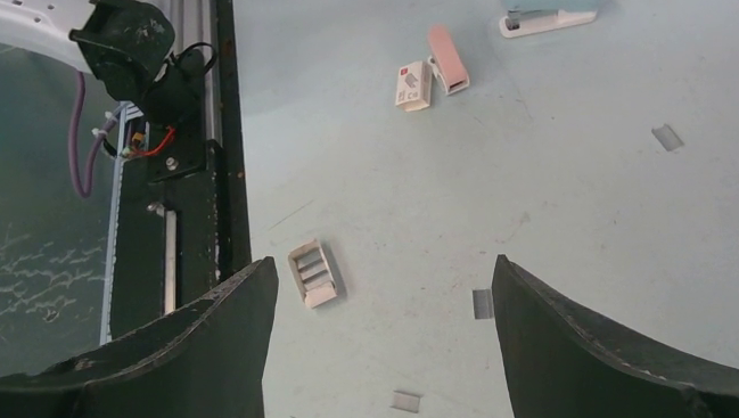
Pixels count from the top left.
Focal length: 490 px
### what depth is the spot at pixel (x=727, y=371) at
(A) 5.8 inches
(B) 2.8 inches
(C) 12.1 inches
(B) 2.8 inches

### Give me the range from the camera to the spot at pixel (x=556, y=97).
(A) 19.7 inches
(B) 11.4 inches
(A) 19.7 inches

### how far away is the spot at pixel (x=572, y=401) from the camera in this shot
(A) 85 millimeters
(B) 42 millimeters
(A) 85 millimeters

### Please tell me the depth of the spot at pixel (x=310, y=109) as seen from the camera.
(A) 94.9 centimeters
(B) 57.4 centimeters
(B) 57.4 centimeters

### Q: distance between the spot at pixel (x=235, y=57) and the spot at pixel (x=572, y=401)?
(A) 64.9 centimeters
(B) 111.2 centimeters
(A) 64.9 centimeters

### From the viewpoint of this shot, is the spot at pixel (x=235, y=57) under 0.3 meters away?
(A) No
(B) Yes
(A) No

